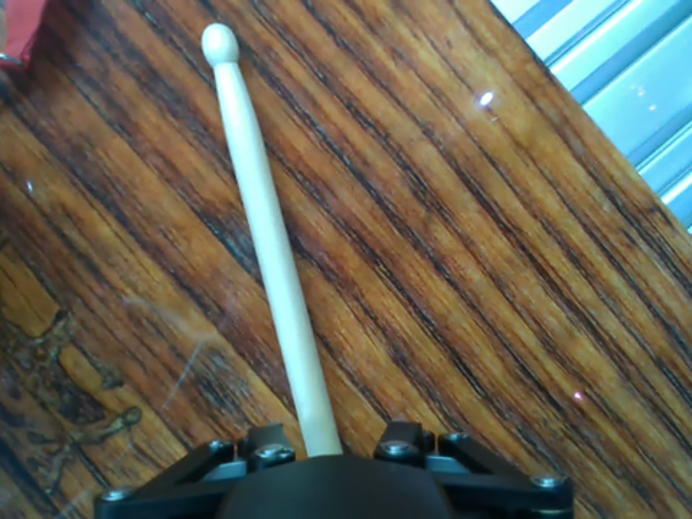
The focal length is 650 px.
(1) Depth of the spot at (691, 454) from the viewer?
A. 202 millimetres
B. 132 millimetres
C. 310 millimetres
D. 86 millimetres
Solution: C. 310 millimetres
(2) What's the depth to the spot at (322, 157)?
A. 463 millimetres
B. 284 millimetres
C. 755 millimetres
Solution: B. 284 millimetres
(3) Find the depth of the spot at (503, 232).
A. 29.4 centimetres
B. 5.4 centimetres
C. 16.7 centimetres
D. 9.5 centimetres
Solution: A. 29.4 centimetres
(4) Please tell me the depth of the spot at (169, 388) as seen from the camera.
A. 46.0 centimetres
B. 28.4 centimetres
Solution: B. 28.4 centimetres
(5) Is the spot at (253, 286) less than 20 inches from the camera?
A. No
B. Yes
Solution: B. Yes
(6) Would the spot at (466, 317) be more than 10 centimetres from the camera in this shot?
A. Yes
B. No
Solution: A. Yes
